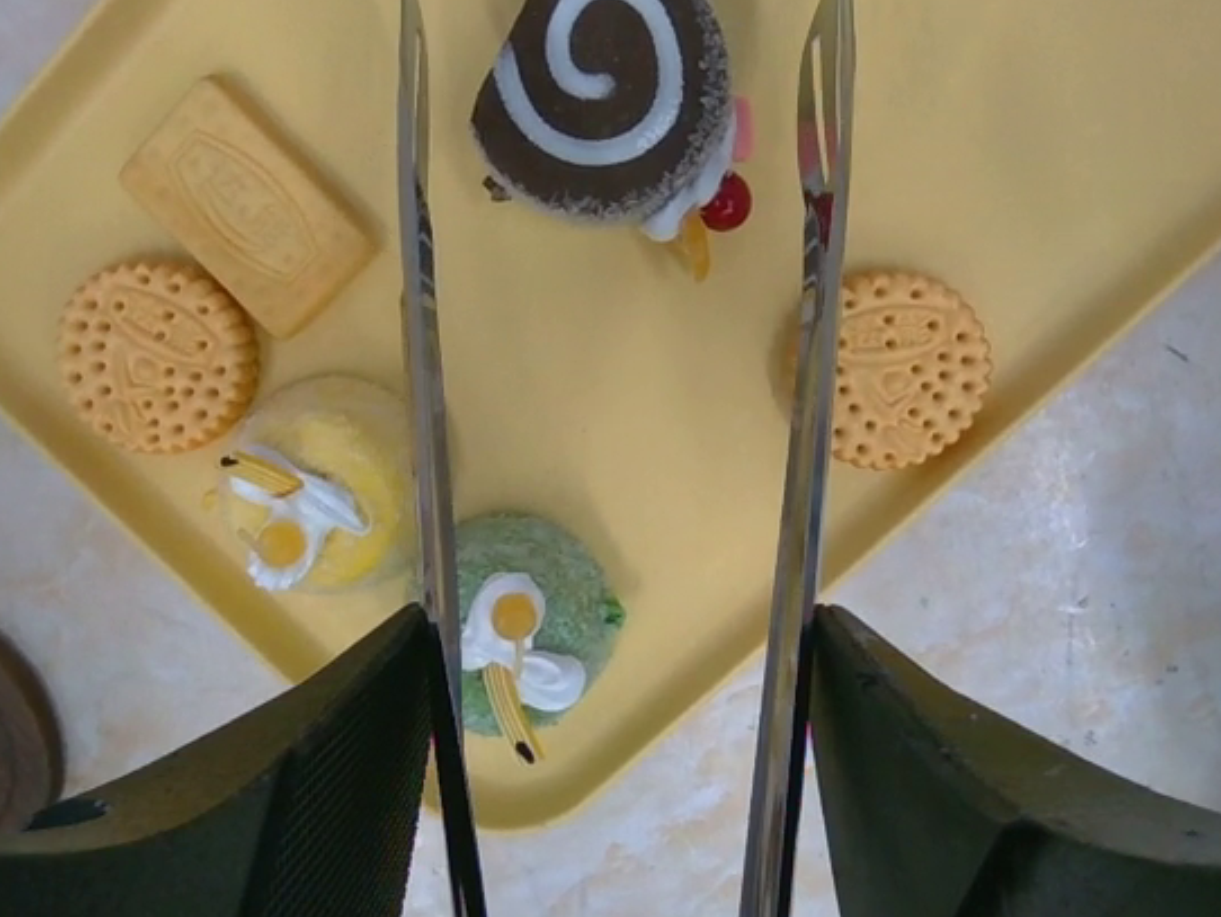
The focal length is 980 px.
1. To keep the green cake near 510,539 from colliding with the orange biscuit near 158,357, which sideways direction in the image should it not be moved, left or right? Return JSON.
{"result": "left"}
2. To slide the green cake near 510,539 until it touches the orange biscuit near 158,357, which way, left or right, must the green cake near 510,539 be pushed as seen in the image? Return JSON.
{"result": "left"}
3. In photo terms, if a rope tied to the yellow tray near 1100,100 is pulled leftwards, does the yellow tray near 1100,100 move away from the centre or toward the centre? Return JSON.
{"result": "toward the centre"}
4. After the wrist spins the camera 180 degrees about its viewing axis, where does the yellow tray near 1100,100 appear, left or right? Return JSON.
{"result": "left"}
